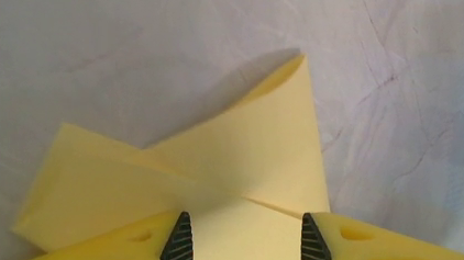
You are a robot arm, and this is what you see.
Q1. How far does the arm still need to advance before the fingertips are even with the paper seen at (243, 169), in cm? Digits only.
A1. 1.9

